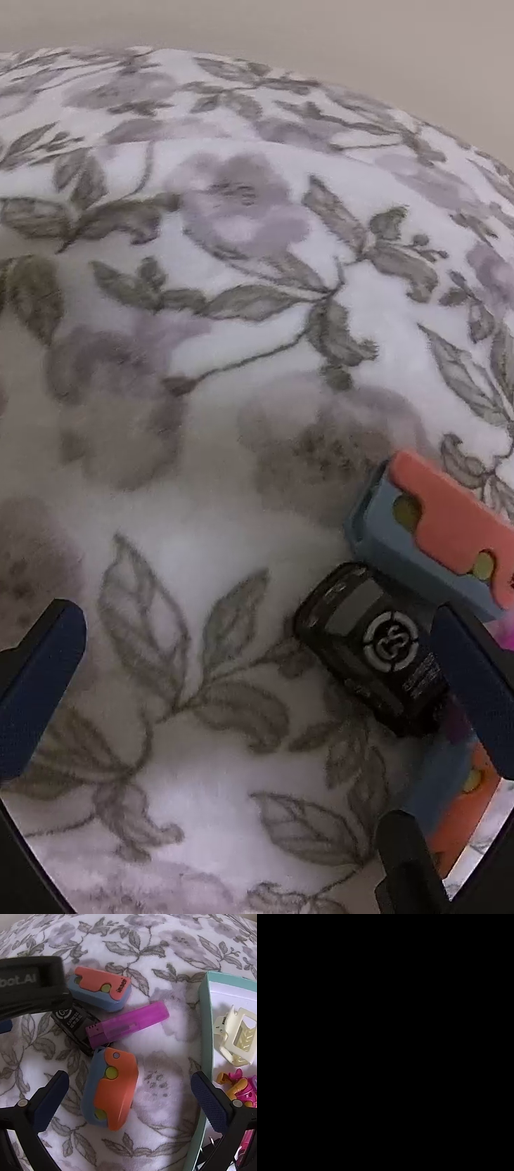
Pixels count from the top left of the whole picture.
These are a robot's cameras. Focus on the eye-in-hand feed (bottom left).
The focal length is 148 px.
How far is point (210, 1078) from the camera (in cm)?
9.7
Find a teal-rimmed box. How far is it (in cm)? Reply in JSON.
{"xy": [205, 1013], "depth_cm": 12.8}
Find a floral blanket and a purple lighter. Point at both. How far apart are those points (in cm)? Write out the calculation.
Floral blanket: pixel (150, 951), depth: about 18.0 cm
Purple lighter: pixel (128, 1024), depth: about 13.1 cm
Difference across the image: about 10.6 cm
Depth difference = 18.0 - 13.1 = 4.9 cm
Straight-line distance = sqrt(difference across the image^2 + depth difference^2) = sqrt(10.6^2 + 4.9^2) = 11.7 cm
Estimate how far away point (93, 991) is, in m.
0.14
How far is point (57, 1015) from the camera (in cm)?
13.2
